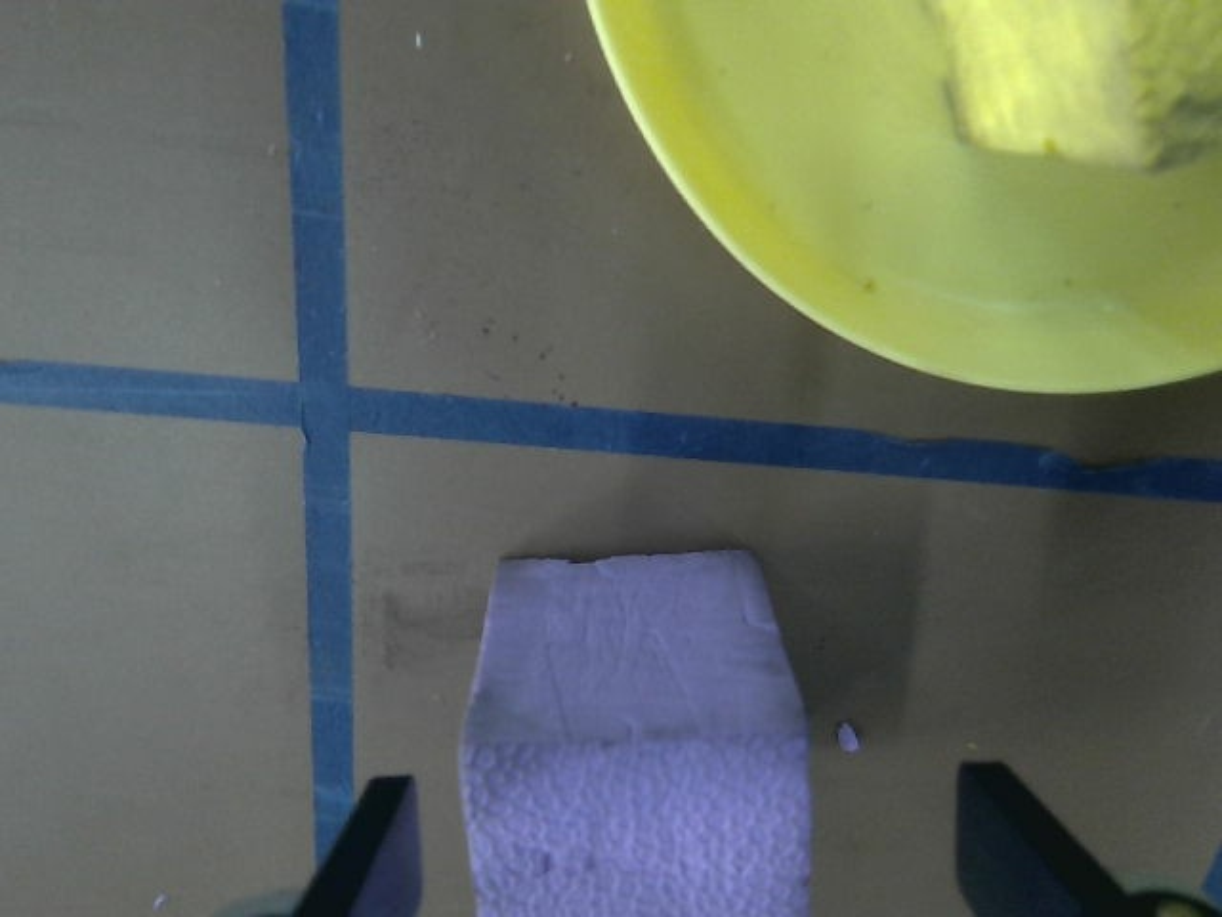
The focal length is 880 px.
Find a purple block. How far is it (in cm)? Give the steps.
Position in the image: (640, 746)
Edges: (463, 733), (808, 733)
Span in pixels = 808 - 463 = 345 px
Real span ≈ 5.6 cm
Depth = focal length × real span / span in pixels = 880 × 5.6 / 345 = 14.3 cm
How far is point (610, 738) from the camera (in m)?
0.14
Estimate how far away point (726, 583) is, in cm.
18.5
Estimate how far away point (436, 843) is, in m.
0.23
